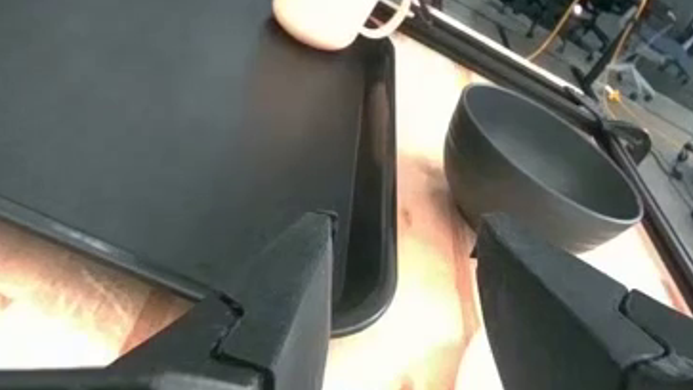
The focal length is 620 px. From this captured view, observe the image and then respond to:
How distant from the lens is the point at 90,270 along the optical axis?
0.268m

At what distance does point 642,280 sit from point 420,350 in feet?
0.939

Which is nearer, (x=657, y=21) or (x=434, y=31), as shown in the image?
(x=434, y=31)

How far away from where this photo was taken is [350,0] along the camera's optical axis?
534mm

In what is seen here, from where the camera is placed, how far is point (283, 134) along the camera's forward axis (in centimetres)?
42.5

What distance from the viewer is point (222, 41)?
0.491m

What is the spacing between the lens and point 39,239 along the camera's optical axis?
0.244m

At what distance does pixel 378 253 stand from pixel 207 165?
0.365 feet

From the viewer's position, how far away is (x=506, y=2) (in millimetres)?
3976

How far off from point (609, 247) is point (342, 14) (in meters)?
0.313

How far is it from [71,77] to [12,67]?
31 mm

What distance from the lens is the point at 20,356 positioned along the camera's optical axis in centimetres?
22.7

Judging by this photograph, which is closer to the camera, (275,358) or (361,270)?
(275,358)

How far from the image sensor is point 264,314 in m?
0.072

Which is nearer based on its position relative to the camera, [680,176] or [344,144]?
[344,144]

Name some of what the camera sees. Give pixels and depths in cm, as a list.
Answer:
- tray (41, 50): 36.6 cm

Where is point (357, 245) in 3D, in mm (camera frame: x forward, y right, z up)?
(362, 7, -29)

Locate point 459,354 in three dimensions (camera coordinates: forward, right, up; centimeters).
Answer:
(34.7, 6.2, -8.7)
